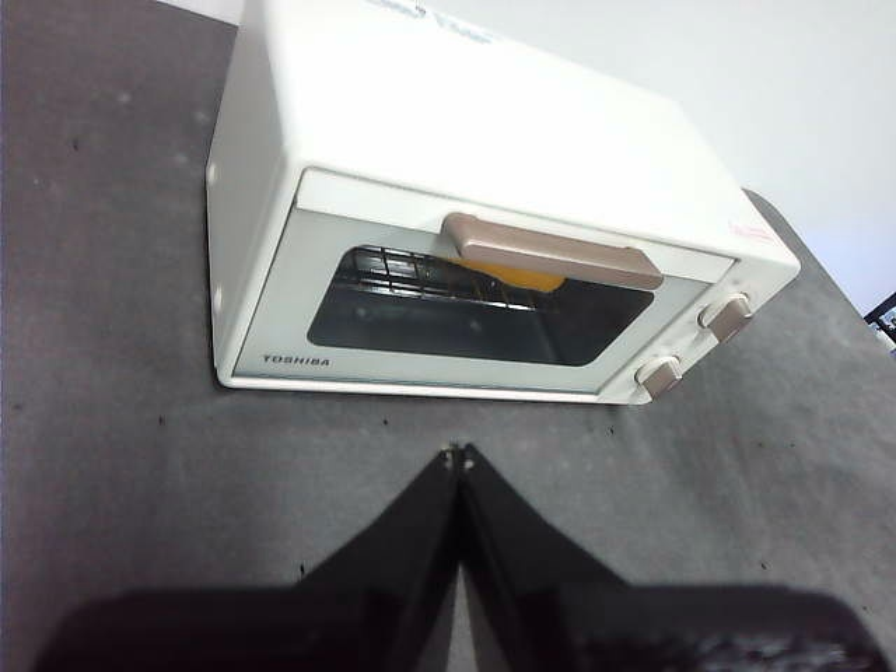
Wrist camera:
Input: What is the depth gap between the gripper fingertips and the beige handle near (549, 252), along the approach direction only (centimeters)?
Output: 21.1 cm
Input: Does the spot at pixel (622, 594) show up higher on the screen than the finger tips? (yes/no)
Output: no
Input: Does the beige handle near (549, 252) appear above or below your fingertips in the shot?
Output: above
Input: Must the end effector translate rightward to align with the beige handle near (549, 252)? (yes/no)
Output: yes
